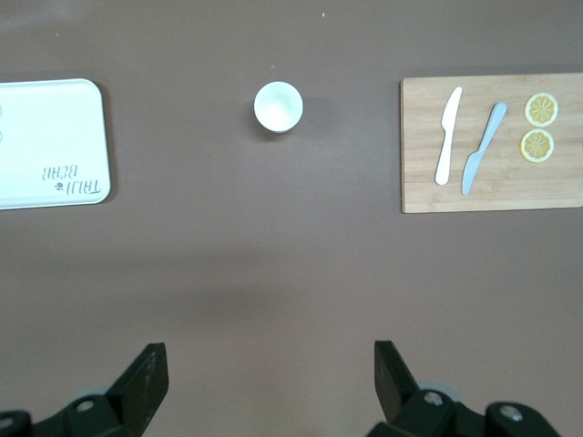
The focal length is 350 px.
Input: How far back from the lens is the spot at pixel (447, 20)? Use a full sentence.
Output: The depth of the spot at pixel (447, 20) is 62.1 cm.
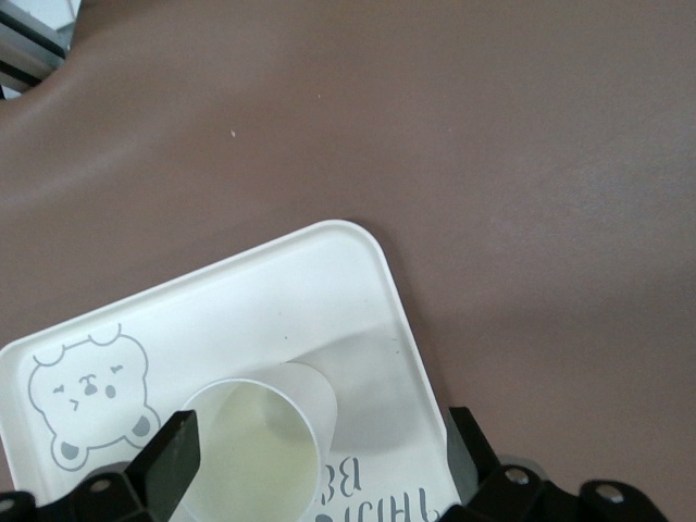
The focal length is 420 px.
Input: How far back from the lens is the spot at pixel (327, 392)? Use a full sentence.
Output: The depth of the spot at pixel (327, 392) is 25.7 cm.
